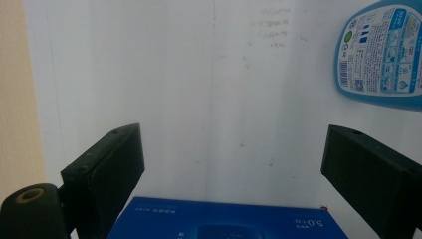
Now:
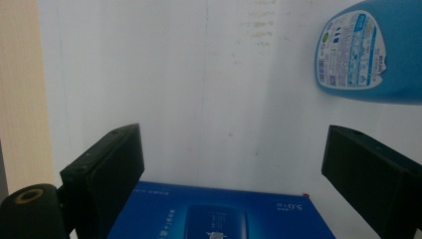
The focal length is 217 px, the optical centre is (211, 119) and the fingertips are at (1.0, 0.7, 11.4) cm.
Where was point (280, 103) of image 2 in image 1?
[296, 109]
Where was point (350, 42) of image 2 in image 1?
[385, 42]
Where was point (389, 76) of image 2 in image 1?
out of view
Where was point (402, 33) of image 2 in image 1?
out of view
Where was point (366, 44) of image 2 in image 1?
[409, 44]
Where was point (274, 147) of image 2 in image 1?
[289, 158]
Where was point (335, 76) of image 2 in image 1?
[363, 80]
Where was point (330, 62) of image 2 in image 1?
[356, 64]
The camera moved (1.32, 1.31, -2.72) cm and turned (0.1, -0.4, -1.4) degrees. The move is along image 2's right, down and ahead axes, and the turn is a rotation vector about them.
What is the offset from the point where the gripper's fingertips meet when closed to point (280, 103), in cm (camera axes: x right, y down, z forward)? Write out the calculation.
Same point in image 1: (296, 109)
Lens distortion: small
Without the rotation = (296, 109) rotated by (-0.1, 0.4, 1.4) degrees = (298, 111)
Shift in x = 298 - 280 = 18 px
Pixels from centre = 298 - 211 = 87 px
Depth = (focal length × move right - pixels from centre × move ahead) / shift = (217 × 1.32 - 87 × (-2.72)) / 18 = (286.44 - (-236.64)) / 18 = 523.08 / 18 = 29.1 cm
Right of the camera = (x - centre x) × depth / focal length = (280 - 211) × 29.1 / 217 = 9.3 cm
Down from the camera = (y - centre y) × depth / focal length = (103 - 119) × 29.1 / 217 = -2.1 cm
Offset = (right, down, depth) - fingertips = (9.3, -2.1, 29.1) - (1.0, 0.7, 11.4) = (8.3, -2.8, 17.7) cm
Is that point where the fingertips would close? no
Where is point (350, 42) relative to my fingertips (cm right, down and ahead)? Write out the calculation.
Same point in image 1: (385, 42)
Lens distortion: small
Without the rotation = (385, 42) rotated by (-0.1, 0.4, 1.4) degrees = (389, 46)
Shift in x = 389 - 350 = 39 px
Pixels from centre = 389 - 211 = 178 px
Depth = (focal length × move right - pixels from centre × move ahead) / shift = (217 × 1.32 - 178 × (-2.72)) / 39 = (286.44 - (-484.16)) / 39 = 770.6 / 39 = 19.8 cm
Right of the camera ≈ 12.9 cm
Down from the camera ≈ -7.1 cm
Offset = (right, down, depth) - fingertips = (12.9, -7.1, 19.8) - (1.0, 0.7, 11.4) = (11.9, -7.8, 8.4) cm
Is that point where the fingertips would close? no
